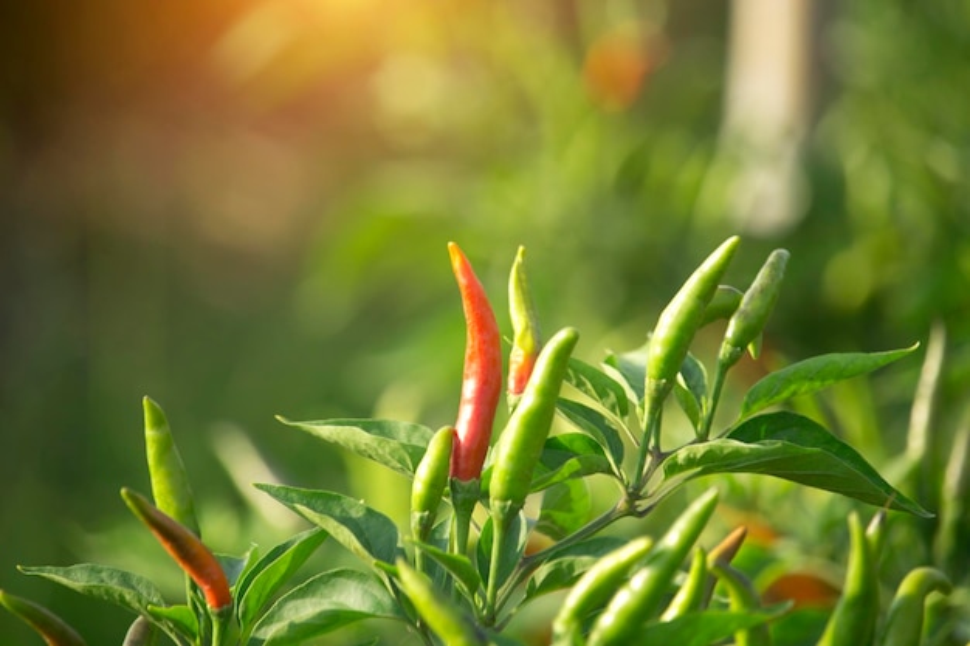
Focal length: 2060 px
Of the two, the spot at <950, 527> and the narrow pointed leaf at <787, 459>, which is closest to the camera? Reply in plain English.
The narrow pointed leaf at <787, 459> is in front.
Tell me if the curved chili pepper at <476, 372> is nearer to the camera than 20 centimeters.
No
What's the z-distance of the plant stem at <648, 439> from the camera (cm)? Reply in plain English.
Its depth is about 43.5 centimeters.
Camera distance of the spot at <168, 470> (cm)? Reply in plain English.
I'd estimate 43.8 centimeters.
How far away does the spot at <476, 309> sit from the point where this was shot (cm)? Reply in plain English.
That's 45.1 centimeters.
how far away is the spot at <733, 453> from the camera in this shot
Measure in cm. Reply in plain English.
About 42.0 centimeters from the camera.
